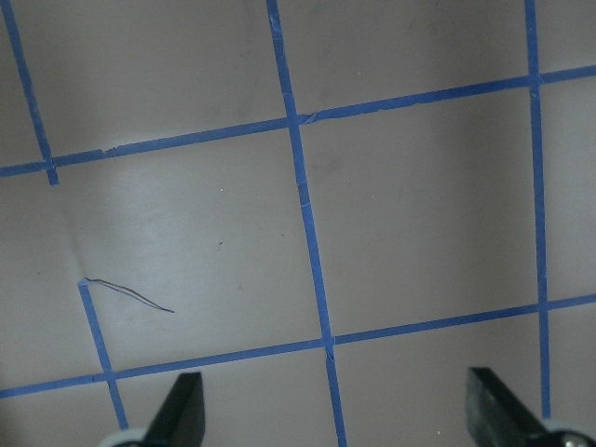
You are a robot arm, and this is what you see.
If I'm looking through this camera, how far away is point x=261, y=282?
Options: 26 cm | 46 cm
46 cm
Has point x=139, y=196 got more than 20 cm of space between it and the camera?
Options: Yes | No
Yes
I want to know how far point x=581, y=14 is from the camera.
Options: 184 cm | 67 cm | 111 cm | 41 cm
41 cm
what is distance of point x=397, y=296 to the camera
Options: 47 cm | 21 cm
47 cm
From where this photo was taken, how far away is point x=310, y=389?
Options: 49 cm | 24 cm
49 cm
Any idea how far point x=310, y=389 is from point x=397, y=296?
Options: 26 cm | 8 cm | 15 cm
15 cm
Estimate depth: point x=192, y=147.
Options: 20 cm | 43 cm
43 cm
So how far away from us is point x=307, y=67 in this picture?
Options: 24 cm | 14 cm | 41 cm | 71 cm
41 cm
